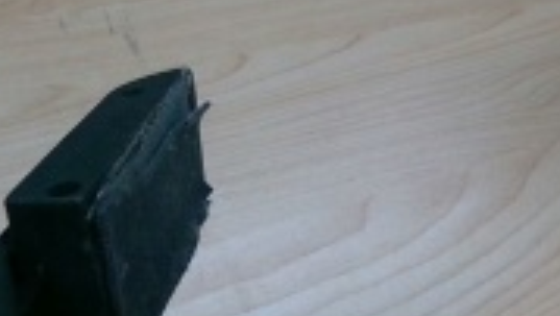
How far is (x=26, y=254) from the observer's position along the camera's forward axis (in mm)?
77

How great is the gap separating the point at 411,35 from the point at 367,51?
0.108 feet

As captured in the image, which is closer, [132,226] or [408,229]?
[132,226]

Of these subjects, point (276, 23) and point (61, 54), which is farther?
point (276, 23)

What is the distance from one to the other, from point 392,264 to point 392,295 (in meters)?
0.014

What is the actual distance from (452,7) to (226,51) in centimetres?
14.4

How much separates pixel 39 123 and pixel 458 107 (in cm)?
19.1

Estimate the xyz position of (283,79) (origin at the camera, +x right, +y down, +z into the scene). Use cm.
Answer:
(0.3, -3.8, 32.6)

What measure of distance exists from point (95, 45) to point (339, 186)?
13.1 cm

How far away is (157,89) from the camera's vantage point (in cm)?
10.0

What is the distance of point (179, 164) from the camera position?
0.099 meters

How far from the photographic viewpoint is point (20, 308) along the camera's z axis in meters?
0.071

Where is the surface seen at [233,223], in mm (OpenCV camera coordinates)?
(-17, 25, 268)

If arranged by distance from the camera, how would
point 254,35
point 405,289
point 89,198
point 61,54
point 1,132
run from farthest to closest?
point 254,35 > point 61,54 > point 1,132 > point 405,289 > point 89,198

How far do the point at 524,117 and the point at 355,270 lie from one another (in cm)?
13.7

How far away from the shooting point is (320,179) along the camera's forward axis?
289 mm

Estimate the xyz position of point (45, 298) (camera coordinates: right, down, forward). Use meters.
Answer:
(-0.025, 0.015, 0.078)

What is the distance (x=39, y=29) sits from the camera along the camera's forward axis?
32.6 centimetres

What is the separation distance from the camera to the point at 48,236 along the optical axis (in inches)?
2.99

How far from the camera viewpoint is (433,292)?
25.8 centimetres

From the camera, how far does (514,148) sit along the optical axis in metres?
0.319

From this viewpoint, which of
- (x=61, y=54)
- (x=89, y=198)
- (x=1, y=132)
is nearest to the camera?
(x=89, y=198)

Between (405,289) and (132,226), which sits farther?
(405,289)
